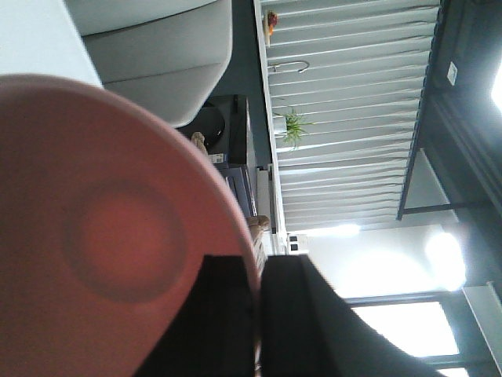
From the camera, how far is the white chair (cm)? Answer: 100.6 centimetres.
